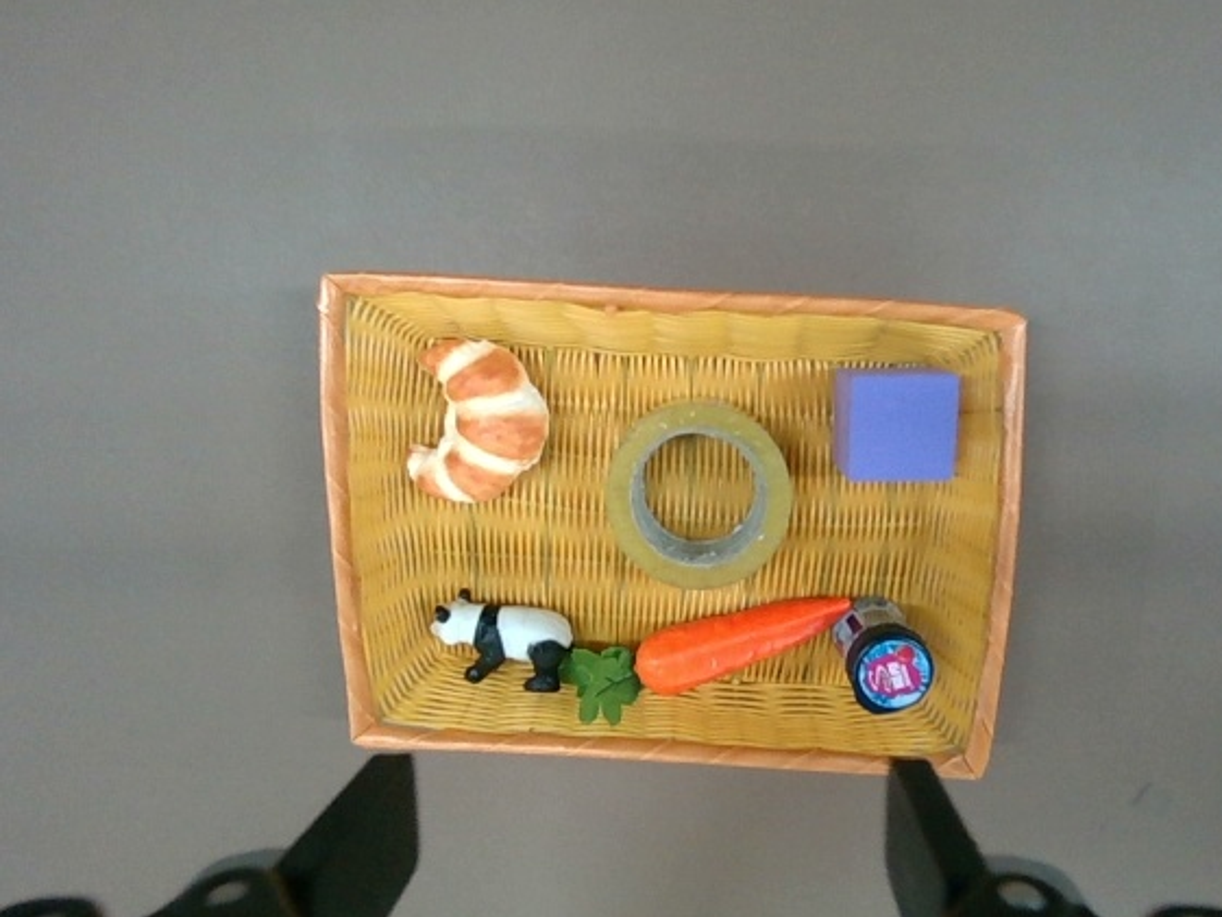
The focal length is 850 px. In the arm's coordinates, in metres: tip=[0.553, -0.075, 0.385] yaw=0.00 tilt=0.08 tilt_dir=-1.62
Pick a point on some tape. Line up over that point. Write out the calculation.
Tape: pixel (700, 491)
Going straight down, the gripper lands at: (690, 489)
Offset right in the picture ≈ 0.006 m
Offset up in the picture ≈ -0.001 m
Picture right, in the arm's axes = (cos(yaw), sin(yaw)) = (cos(0.00), sin(0.00)) = (1.000, 0.000)
Picture up, in the arm's axes = (-sin(yaw), cos(yaw)) = (0.000, 1.000)
Move = offset right × picture right + offset up × picture up = 0.006 × (1.000, 0.000) + (-0.001) × (0.000, 1.000) = (0.006, -0.001) m
Goal = tip + move = (0.553, -0.075) + (0.006, -0.001) = (0.559, -0.076) m
Length of the move = √(0.006² + (-0.001)²) = 0.006 m
Already lined up (within 0.02 m)? 0.006 < 0.02, so yes
